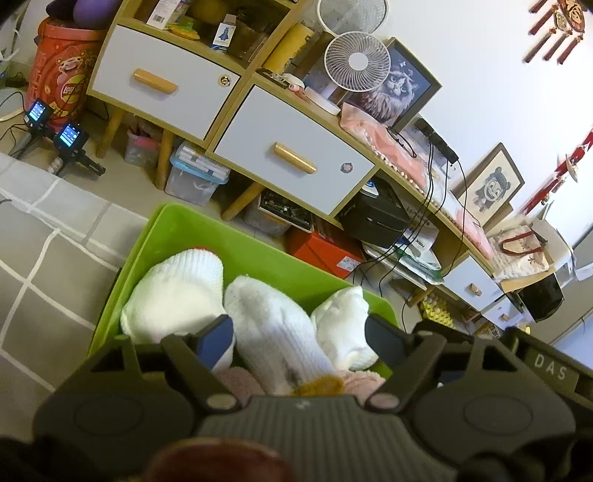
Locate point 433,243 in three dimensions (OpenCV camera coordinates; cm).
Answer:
(52.7, -4.8, 103.3)

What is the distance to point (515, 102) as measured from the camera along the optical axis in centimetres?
76.4

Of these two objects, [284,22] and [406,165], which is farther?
[406,165]

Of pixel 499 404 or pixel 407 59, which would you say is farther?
pixel 407 59

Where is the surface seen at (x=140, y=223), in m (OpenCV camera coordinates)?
(-0.160, -0.031, 0.237)

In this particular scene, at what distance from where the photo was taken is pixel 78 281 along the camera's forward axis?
6.29 inches

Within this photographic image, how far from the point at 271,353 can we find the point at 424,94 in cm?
97.8

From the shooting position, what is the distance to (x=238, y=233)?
0.714 ft

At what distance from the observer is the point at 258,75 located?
1.782 feet

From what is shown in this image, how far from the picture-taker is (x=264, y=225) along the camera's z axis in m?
0.868

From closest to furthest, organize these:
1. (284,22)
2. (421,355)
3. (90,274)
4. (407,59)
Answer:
(421,355) → (90,274) → (284,22) → (407,59)

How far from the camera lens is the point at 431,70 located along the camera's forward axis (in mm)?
719

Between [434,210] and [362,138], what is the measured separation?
333 mm

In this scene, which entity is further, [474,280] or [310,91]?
[474,280]

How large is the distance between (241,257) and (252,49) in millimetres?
592

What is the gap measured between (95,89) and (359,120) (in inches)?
28.61

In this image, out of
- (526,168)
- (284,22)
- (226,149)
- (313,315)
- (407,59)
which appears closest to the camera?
(313,315)

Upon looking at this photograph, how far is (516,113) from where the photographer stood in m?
0.796

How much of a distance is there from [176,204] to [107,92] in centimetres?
60.8

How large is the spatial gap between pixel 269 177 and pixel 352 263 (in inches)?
16.42

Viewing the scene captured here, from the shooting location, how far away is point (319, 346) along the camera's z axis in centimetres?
19.9

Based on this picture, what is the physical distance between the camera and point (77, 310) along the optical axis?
147mm

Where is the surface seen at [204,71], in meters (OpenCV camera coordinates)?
(-0.221, -0.411, 0.489)
